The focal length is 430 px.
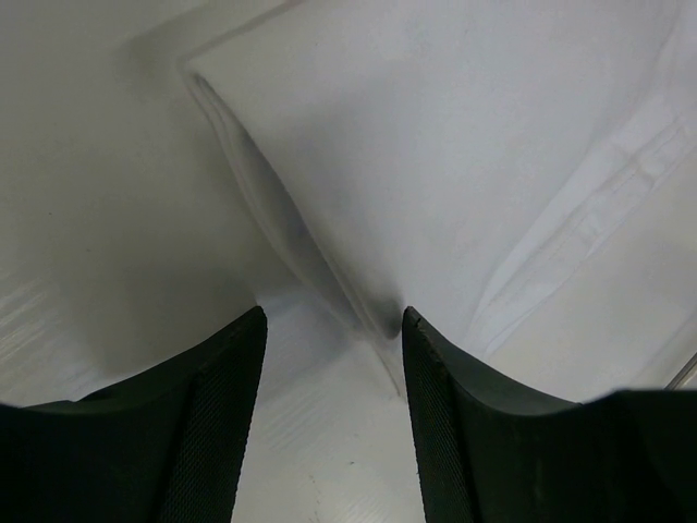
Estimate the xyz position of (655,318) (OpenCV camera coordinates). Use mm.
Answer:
(255, 44, 352)

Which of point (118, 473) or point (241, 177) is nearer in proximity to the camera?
point (118, 473)

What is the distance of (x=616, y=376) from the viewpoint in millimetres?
353

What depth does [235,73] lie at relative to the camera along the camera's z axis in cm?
11.5

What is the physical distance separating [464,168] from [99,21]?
0.130 meters

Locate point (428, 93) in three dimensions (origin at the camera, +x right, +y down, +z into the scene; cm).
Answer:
(2.8, -6.1, 15.0)

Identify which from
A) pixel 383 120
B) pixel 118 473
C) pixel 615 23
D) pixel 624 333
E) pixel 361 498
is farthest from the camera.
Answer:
pixel 624 333

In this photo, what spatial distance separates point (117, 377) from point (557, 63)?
0.204 meters

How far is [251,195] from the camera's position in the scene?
0.426ft

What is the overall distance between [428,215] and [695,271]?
0.331 metres

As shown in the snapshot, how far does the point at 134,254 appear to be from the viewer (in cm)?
11.8

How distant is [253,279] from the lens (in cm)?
14.1

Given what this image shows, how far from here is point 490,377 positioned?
0.284ft

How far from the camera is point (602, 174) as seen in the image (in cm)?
22.5

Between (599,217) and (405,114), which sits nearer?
(405,114)

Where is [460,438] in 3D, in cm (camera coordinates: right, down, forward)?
(1.7, 2.7, 6.6)

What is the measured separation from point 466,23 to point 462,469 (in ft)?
0.471

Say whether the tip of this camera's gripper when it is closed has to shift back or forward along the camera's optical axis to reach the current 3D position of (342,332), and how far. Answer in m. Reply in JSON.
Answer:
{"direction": "forward", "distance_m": 0.021}

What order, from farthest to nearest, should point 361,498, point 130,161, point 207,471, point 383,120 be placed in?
1. point 361,498
2. point 383,120
3. point 130,161
4. point 207,471

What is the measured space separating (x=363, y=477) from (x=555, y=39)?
0.217 metres

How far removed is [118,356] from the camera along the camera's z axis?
126 millimetres

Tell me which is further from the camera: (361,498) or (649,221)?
(649,221)

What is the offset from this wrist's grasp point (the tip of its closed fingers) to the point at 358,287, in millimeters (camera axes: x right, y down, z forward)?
(10, -8, 14)

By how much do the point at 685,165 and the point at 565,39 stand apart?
0.170m

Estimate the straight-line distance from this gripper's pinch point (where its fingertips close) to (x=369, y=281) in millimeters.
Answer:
24

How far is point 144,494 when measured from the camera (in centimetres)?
6.4

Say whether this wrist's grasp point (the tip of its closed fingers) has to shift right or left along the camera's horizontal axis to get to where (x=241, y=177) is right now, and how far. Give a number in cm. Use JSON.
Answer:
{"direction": "left", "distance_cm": 2.6}
